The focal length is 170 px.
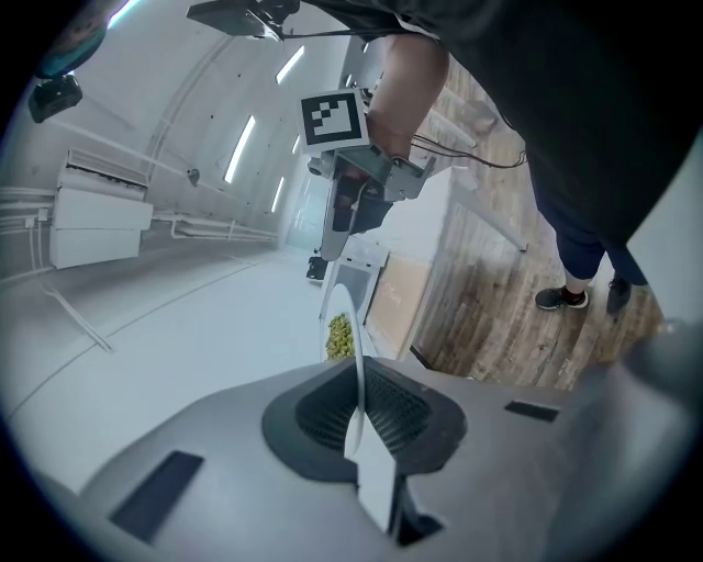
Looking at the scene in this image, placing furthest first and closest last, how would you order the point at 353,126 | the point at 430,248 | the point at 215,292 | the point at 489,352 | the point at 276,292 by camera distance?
the point at 276,292
the point at 215,292
the point at 489,352
the point at 430,248
the point at 353,126

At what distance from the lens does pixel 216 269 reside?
1876mm

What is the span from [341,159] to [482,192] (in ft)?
4.963

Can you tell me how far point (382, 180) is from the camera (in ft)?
0.542

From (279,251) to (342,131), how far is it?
5877mm

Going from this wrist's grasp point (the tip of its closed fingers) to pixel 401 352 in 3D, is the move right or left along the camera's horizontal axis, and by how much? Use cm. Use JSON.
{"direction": "right", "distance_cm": 16.7}

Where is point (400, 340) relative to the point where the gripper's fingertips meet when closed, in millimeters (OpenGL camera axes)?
(159, -171, -450)

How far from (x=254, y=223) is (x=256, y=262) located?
2.813 m

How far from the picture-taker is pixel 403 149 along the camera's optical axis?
167 millimetres

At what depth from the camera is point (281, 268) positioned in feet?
10.713

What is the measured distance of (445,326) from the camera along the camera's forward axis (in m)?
1.206

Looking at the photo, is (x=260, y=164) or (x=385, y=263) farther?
(x=260, y=164)

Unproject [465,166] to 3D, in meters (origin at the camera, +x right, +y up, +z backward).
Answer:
(1.103, 1.111, -1.271)

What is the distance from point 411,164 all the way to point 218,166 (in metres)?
4.146

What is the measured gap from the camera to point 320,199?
221.64 inches

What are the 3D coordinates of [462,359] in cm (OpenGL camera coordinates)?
(75.8, -56.5, -96.1)

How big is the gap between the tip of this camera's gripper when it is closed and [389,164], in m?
0.182

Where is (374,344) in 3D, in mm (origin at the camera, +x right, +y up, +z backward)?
(93, -302, -724)

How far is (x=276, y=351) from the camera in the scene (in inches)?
36.88

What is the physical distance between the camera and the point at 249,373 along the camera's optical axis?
27.28 inches

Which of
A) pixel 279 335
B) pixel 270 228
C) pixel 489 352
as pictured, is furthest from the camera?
pixel 270 228

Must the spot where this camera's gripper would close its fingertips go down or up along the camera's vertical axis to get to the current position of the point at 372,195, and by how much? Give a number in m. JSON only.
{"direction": "up", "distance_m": 0.164}

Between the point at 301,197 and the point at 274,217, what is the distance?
1.218 meters

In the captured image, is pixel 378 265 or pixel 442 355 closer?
pixel 378 265

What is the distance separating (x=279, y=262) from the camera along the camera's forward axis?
12.421ft

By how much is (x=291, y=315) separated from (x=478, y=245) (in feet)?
5.544
